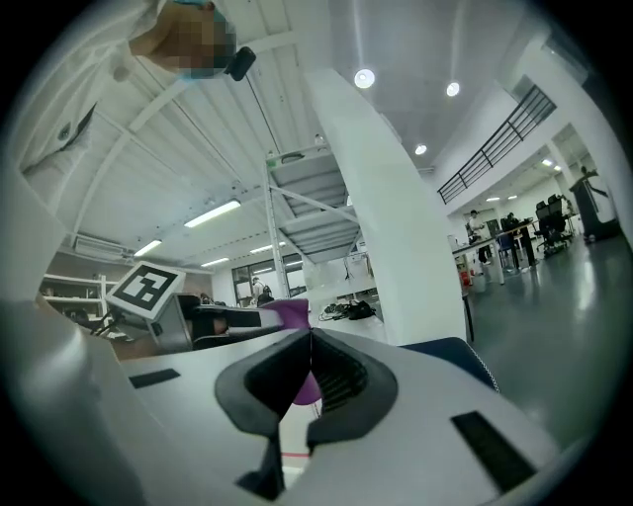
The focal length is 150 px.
1. Say the depth of the surface at <417, 204>.
44.6 cm
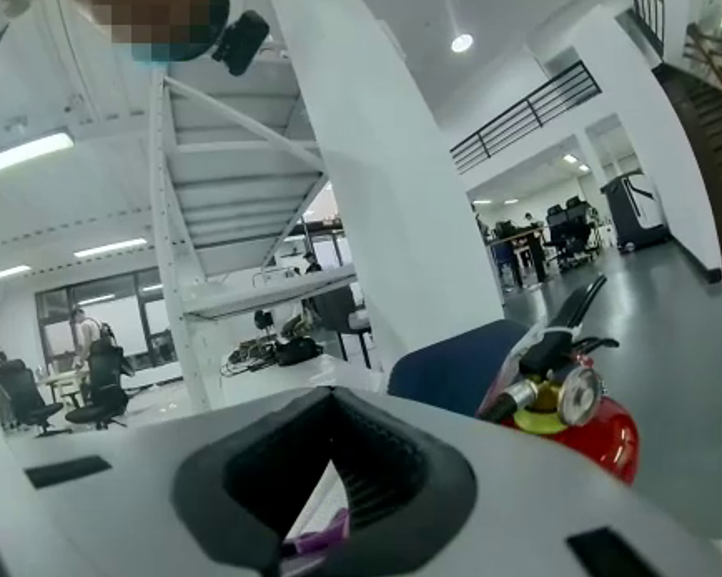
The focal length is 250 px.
2. Say the depth of the surface at <177, 290>.
43.7 cm
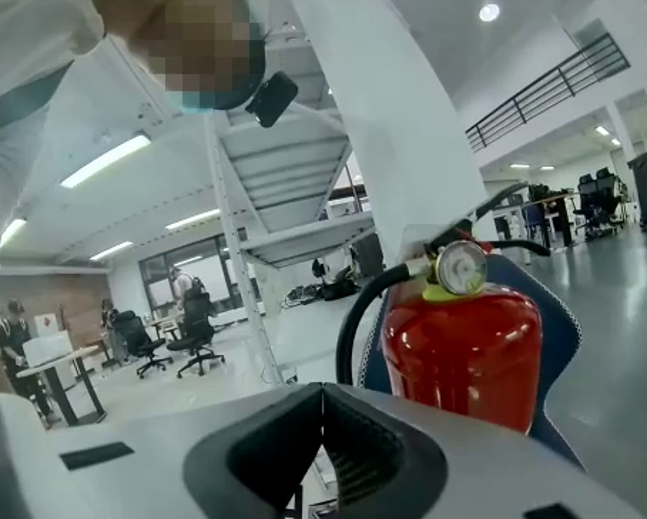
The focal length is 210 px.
3. Say the depth of the surface at <384, 173>.
51.8 cm
